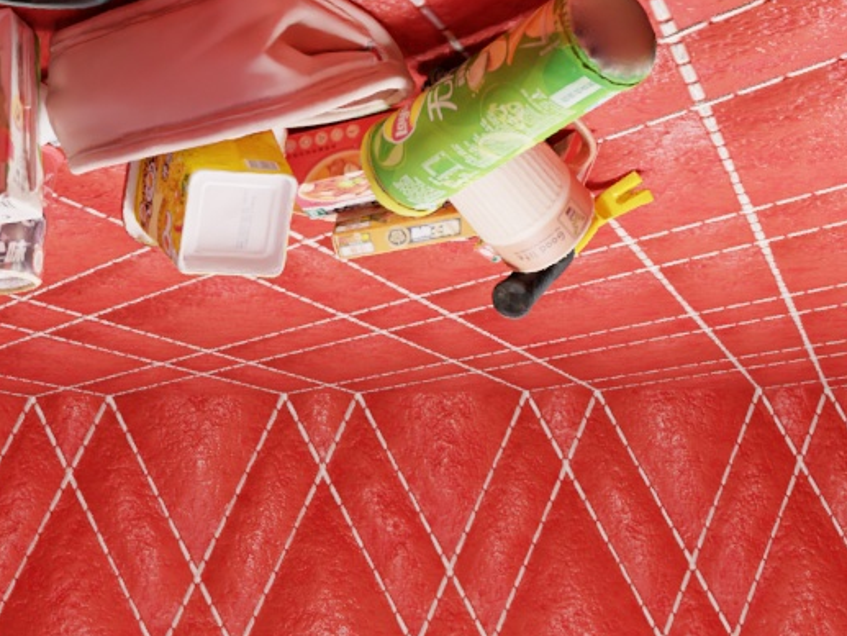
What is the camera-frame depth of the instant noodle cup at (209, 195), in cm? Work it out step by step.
Opposite edges: (123, 204), (294, 204)
True size across the line of sight ≈ 12.0 cm
Size in pixels = 294 − 123 = 171 px
Focal length ≈ 1500 px
Depth = focal length × true size ÷ size in pixels = 1500 × 12.0 ÷ 171 = 105.3 cm
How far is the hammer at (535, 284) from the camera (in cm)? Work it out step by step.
Opposite edges: (496, 311), (641, 180)
True size across the line of sight ≈ 16.2 cm
Size in pixels = √((641 − 496)² + (311 − 180)²) = 195 px
Depth = focal length × true size ÷ size in pixels = 1500 × 16.2 ÷ 195 = 124.6 cm
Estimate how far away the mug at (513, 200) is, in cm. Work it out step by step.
Opposite edges: (484, 244), (579, 176)
True size across the line of sight ≈ 8.6 cm
Size in pixels = √((579 − 484)² + (244 − 176)²) = 117 px
Depth = focal length × true size ÷ size in pixels = 1500 × 8.6 ÷ 117 = 110.3 cm
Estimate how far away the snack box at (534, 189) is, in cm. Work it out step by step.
Opposite edges: (465, 222), (594, 143)
True size across the line of sight ≈ 12.5 cm
Size in pixels = √((594 − 465)² + (222 − 143)²) = 151 px
Depth = focal length × true size ÷ size in pixels = 1500 × 12.5 ÷ 151 = 124.2 cm
